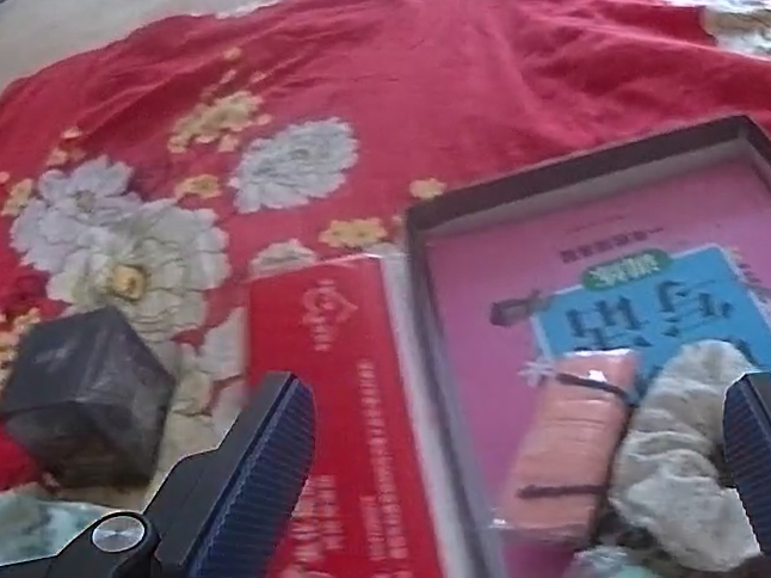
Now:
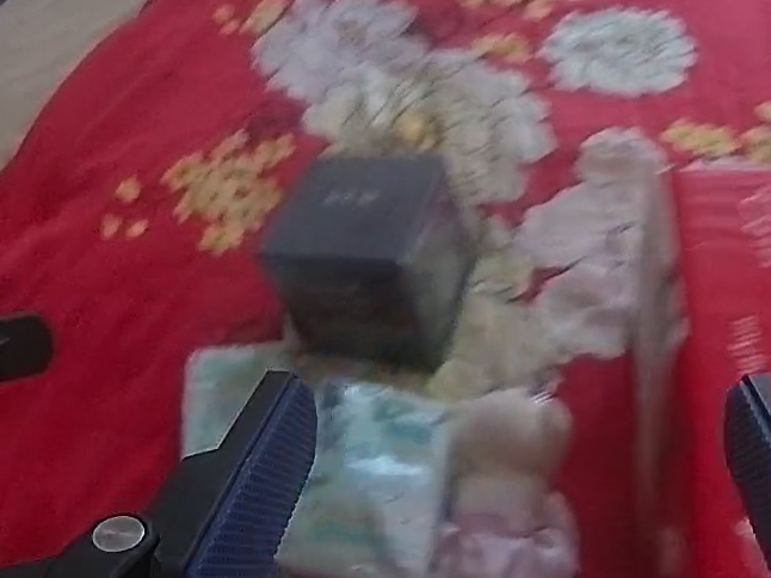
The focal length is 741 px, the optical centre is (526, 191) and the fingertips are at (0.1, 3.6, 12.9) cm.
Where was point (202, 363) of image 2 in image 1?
out of view
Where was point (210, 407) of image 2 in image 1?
out of view
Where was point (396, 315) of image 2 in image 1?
[98, 446]
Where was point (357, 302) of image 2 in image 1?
[66, 440]
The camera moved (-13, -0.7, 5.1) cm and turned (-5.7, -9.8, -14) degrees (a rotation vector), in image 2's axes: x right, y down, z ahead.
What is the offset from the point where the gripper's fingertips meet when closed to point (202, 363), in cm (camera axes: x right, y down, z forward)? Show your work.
Same point in image 1: out of view, so can't triangulate
Estimated depth: about 31.9 cm
Right of the camera: about -15.3 cm
Down from the camera: about 8.1 cm
Offset = (right, down, depth) - fingertips = (-15.3, 8.1, 31.9) - (0.1, 3.6, 12.9) = (-15.4, 4.5, 19.0) cm
If I closed now, would that point be between the fingertips? no
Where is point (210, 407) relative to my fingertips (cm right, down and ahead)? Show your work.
Same point in image 1: out of view, so can't triangulate
Estimated depth: about 30.0 cm
Right of the camera: about -14.2 cm
Down from the camera: about 9.7 cm
Offset = (right, down, depth) - fingertips = (-14.2, 9.7, 30.0) - (0.1, 3.6, 12.9) = (-14.3, 6.1, 17.1) cm
If I closed now, would that point be between the fingertips? no
